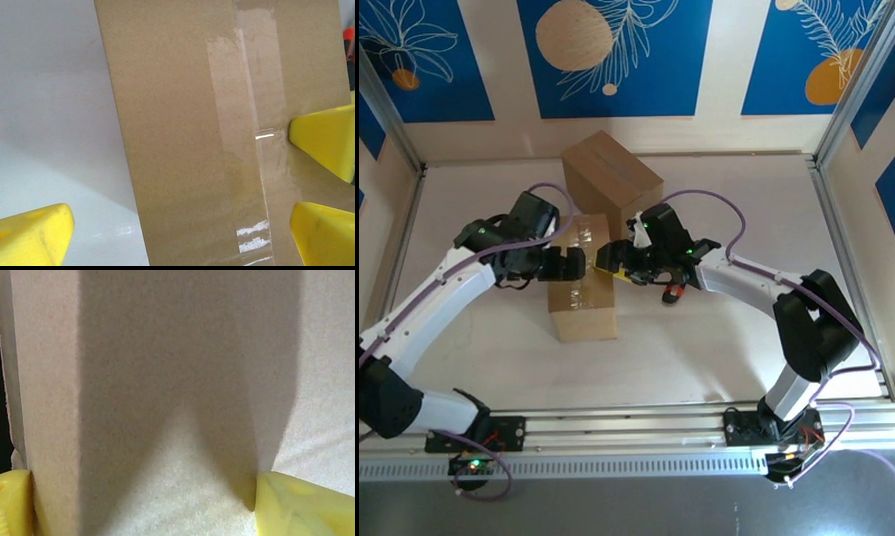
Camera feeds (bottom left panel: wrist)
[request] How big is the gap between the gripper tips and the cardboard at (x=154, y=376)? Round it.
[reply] The fingertips are 0.04 m from the cardboard at (x=154, y=376).
